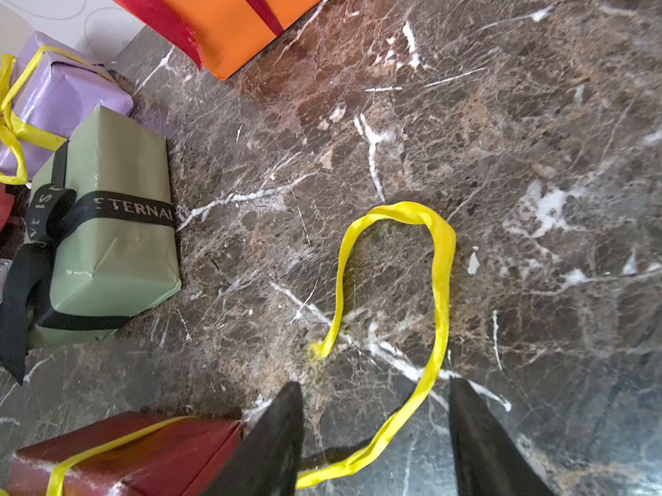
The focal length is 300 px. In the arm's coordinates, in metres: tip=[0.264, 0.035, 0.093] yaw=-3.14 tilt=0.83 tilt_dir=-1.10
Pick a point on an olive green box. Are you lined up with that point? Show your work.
Olive green box: pixel (115, 253)
Spot straight below the gripper: (444, 358)
Offset right in the image ≈ -0.238 m
Offset up in the image ≈ 0.059 m
Image right, in the arm's axes = (cos(yaw), sin(yaw)) = (cos(-3.14), sin(-3.14)) = (-1.000, -0.002)
Image up, in the arm's axes = (-sin(yaw), cos(yaw)) = (0.002, -1.000)
Move = offset right × image right + offset up × image up = -0.238 × (-1.000, -0.002) + 0.059 × (0.002, -1.000) = (0.238, -0.059) m
Goal = tip + move = (0.264, 0.035) + (0.238, -0.059) = (0.502, -0.024) m
Length of the move = √(0.238² + (-0.059)²) = 0.245 m
Lined up (within 0.02 m)? 0.245 ≥ 0.02, so no
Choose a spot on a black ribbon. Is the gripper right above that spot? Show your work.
Black ribbon: pixel (130, 209)
Spot straight below the gripper: (444, 358)
Offset right in the image ≈ -0.256 m
Offset up in the image ≈ 0.097 m
Image right, in the arm's axes = (cos(yaw), sin(yaw)) = (cos(-3.14), sin(-3.14)) = (-1.000, -0.002)
Image up, in the arm's axes = (-sin(yaw), cos(yaw)) = (0.002, -1.000)
Move = offset right × image right + offset up × image up = -0.256 × (-1.000, -0.002) + 0.097 × (0.002, -1.000) = (0.256, -0.096) m
Goal = tip + move = (0.264, 0.035) + (0.256, -0.096) = (0.520, -0.061) m
Length of the move = √(0.256² + (-0.096)²) = 0.273 m
Lined up (within 0.02 m)? 0.273 ≥ 0.02, so no
